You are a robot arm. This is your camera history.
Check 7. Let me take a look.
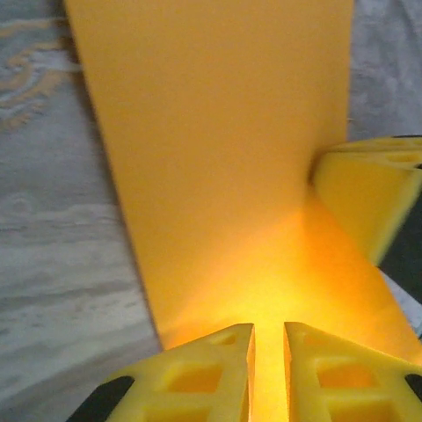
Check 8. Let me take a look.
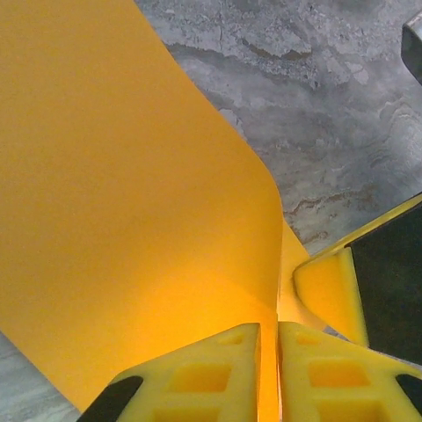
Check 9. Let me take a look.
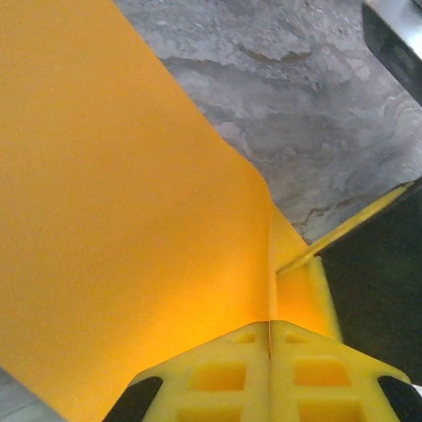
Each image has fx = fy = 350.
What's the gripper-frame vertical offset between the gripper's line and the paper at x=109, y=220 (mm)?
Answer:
Up: 22 mm.
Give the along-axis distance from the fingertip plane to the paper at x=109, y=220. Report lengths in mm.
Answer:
29 mm.
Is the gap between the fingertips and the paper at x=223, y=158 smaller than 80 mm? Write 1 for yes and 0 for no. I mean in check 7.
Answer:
1
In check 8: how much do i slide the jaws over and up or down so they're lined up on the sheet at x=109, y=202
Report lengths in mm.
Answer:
Left: 54 mm / up: 24 mm.
